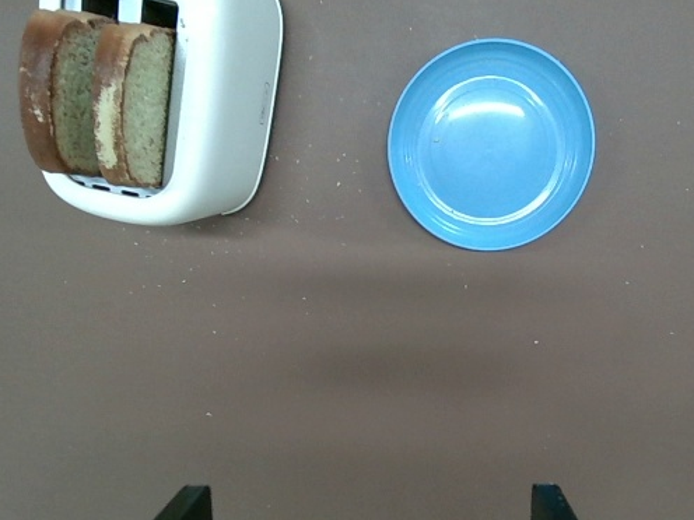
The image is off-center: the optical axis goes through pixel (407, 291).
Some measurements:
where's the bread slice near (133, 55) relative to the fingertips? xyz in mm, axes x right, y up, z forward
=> (-155, 205, 160)
